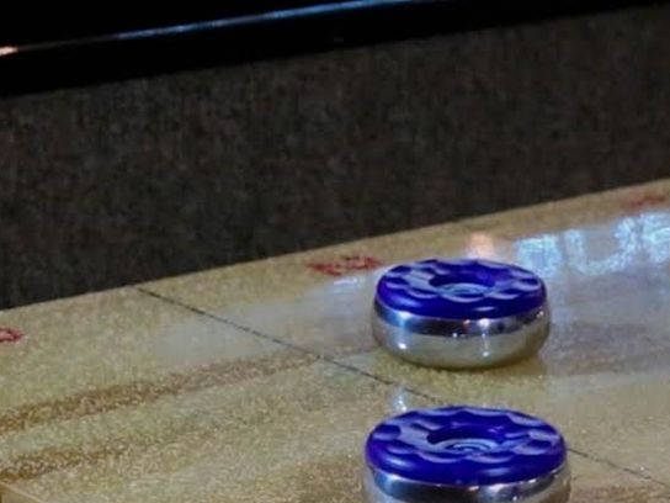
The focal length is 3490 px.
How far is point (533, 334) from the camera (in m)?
1.111
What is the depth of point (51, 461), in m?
1.017
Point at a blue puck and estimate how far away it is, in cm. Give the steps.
Pixel: (466, 474)
Edge pixels: (366, 472), (569, 474)
Span in pixels = √((569 - 366)² + (474 - 472)²) = 203 px
Actual span ≈ 5.6 cm
Distance = focal length · actual span / span in pixels = 3490 · 5.6 / 203 = 96.3 cm
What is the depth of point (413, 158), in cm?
132.5
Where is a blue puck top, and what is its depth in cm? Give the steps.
Pixel: (466, 445)
Edge pixels: (366, 445), (564, 446)
Span in pixels = √((564 - 366)² + (446 - 445)²) = 198 px
Actual span ≈ 5.5 cm
Distance = focal length · actual span / span in pixels = 3490 · 5.5 / 198 = 96.9 cm
